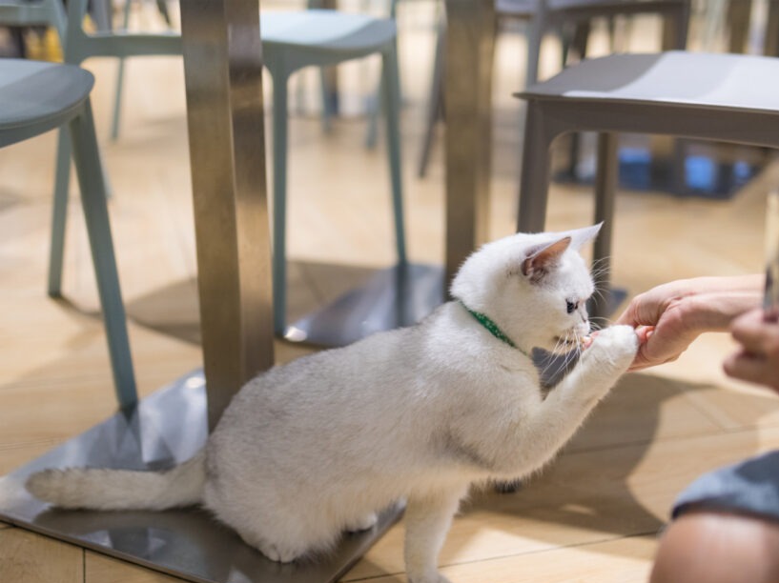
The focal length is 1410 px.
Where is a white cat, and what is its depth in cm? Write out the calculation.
Pixel: (393, 415)
Opposite edges: (41, 498), (626, 328)
Span in the image = √((626 − 41)² + (498 − 328)²) = 609 px
Actual span ≈ 60.8 cm
Depth = focal length × actual span ÷ span in the image = 1410 × 60.8 ÷ 609 = 140.8 cm
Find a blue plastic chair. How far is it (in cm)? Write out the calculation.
Pixel: (325, 50)
Opposite edges: (281, 333), (334, 11)
Span in the image = √((334 − 281)² + (333 − 11)²) = 326 px
Actual span ≈ 45.9 cm
Depth = focal length × actual span ÷ span in the image = 1410 × 45.9 ÷ 326 = 198.5 cm
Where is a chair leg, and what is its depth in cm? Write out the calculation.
Pixel: (104, 254)
Opposite edges: (86, 99), (127, 407)
Span in the image = √((127 − 86)² + (407 − 99)²) = 311 px
Actual span ≈ 37.1 cm
Depth = focal length × actual span ÷ span in the image = 1410 × 37.1 ÷ 311 = 168.2 cm
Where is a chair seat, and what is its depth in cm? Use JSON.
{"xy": [730, 86], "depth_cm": 155.1}
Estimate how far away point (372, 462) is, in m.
1.395
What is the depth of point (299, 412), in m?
1.427
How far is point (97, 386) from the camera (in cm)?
180.8
